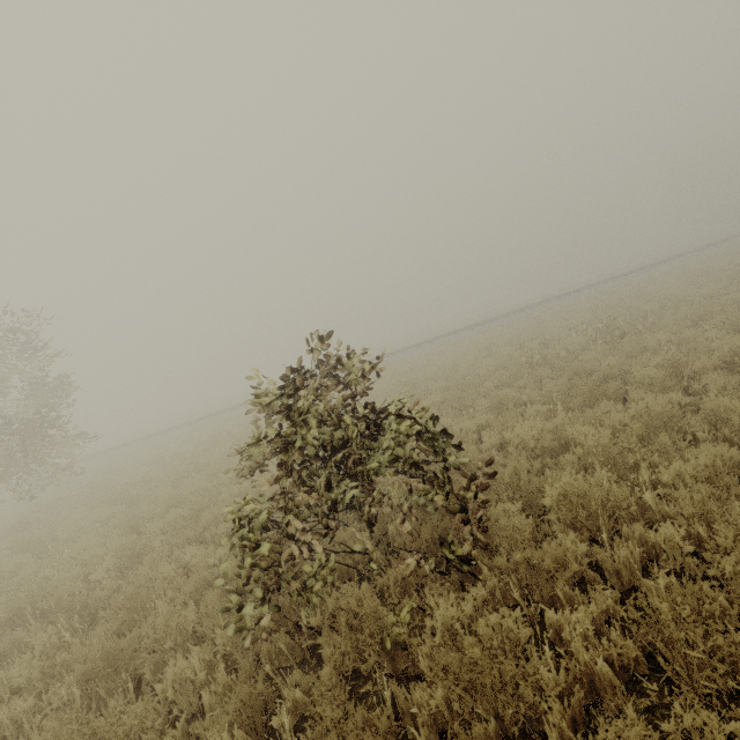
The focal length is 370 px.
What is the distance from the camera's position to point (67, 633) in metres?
5.12

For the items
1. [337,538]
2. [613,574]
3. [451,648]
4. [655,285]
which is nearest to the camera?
[451,648]

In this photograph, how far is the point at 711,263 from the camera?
21.5 meters

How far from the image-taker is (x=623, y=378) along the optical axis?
8.42m

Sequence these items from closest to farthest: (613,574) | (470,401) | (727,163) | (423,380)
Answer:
(613,574) < (470,401) < (423,380) < (727,163)

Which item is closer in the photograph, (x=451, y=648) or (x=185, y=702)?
(x=451, y=648)

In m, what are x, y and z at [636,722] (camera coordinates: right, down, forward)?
(1.64, 2.17, 2.28)

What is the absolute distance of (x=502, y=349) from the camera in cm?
1659

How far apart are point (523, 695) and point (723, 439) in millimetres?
4619

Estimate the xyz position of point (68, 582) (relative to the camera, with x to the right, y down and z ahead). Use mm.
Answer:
(-5727, 4034, 7035)

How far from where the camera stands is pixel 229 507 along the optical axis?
3.71 metres

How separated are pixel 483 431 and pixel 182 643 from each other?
607 centimetres

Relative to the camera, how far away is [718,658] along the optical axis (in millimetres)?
2568

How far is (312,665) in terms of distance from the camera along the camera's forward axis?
3824 mm

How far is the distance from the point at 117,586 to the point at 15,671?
5.71 ft

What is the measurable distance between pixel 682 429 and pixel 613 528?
278 centimetres

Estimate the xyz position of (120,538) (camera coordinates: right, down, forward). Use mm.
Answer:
(-5295, 3575, 7863)

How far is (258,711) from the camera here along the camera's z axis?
3172 mm

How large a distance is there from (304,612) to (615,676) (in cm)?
268

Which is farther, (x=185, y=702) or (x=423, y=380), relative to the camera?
(x=423, y=380)

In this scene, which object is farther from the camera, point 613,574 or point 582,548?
point 582,548
